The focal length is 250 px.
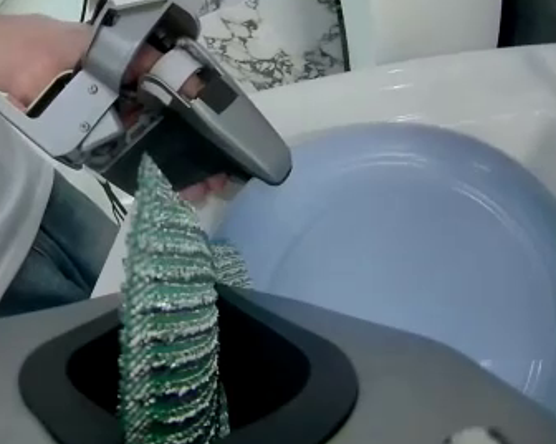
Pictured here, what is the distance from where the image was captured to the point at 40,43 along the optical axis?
0.242ft

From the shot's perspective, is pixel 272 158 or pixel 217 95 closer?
pixel 217 95

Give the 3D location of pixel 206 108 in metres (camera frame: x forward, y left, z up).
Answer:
(0.115, 0.035, 0.058)

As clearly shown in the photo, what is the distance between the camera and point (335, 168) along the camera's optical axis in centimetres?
17.5

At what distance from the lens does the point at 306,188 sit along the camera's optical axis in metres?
0.171

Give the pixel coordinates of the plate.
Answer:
(447,239)

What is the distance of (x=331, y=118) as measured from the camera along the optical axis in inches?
7.67

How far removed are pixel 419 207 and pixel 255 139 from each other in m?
0.113

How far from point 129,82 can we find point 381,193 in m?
0.170

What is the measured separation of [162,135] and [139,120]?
0.019 m

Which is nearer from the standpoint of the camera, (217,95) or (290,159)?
(217,95)

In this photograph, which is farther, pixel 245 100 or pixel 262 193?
pixel 262 193

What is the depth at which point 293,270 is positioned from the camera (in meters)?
0.152

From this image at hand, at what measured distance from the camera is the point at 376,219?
6.39 inches

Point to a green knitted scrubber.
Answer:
[162, 378]

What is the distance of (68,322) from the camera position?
6.1cm

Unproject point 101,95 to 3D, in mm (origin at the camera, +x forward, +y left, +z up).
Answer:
(89, 84, 60)

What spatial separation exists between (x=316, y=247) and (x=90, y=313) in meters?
0.123

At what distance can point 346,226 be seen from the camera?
0.533ft
